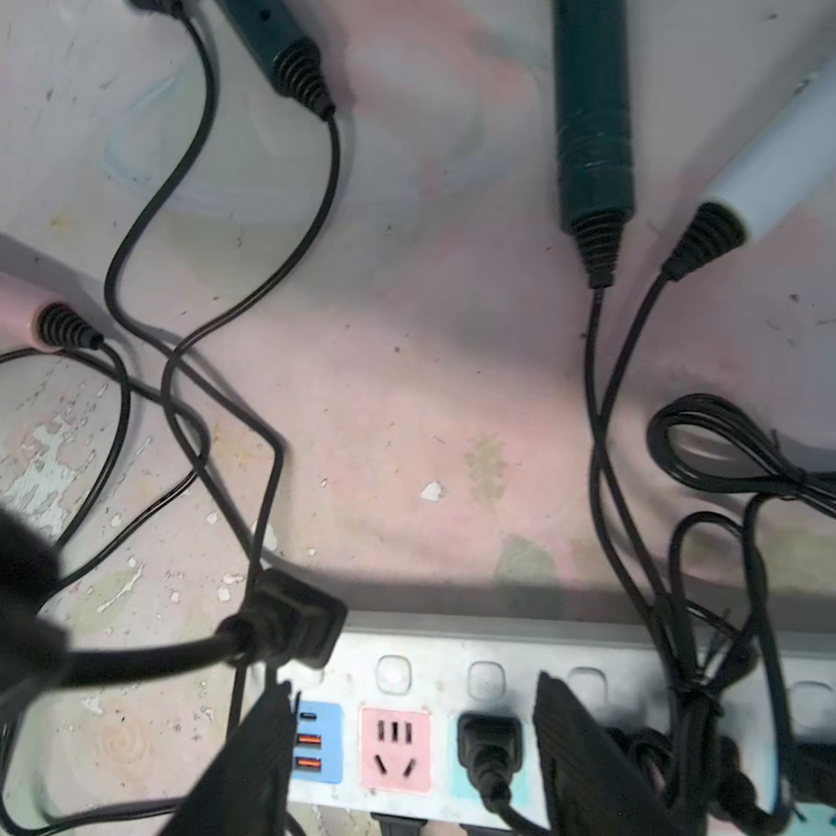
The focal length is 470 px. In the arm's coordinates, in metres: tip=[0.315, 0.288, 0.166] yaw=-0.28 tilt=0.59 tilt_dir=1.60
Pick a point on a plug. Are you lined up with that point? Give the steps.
Plug: pixel (487, 736)
Spot straight below the gripper: (461, 567)
Offset right in the image ≈ 0.013 m
Offset up in the image ≈ -0.058 m
Image right, in the arm's axes = (cos(yaw), sin(yaw)) = (cos(-0.28), sin(-0.28)) = (0.961, -0.276)
Image up, in the arm's axes = (-sin(yaw), cos(yaw)) = (0.276, 0.961)
Move = offset right * image right + offset up * image up = 0.013 * (0.961, -0.276) + (-0.058) * (0.276, 0.961) = (-0.004, -0.059) m
Target = tip + move = (0.315, 0.288) + (-0.004, -0.059) = (0.311, 0.229) m
Length of the move = sqrt((-0.004)^2 + (-0.059)^2) = 0.059 m
Lined up (within 0.02 m)? 0.059 >= 0.02, so no
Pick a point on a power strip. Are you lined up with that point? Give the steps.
Power strip: pixel (412, 671)
Spot straight below the gripper: (461, 567)
Offset right in the image ≈ -0.020 m
Offset up in the image ≈ -0.039 m
Image right, in the arm's axes = (cos(yaw), sin(yaw)) = (cos(-0.28), sin(-0.28)) = (0.961, -0.276)
Image up, in the arm's axes = (-sin(yaw), cos(yaw)) = (0.276, 0.961)
Move = offset right * image right + offset up * image up = -0.020 * (0.961, -0.276) + (-0.039) * (0.276, 0.961) = (-0.030, -0.032) m
Target = tip + move = (0.315, 0.288) + (-0.030, -0.032) = (0.285, 0.256) m
Length of the move = sqrt((-0.030)^2 + (-0.032)^2) = 0.044 m
Lined up (within 0.02 m)? 0.044 >= 0.02, so no
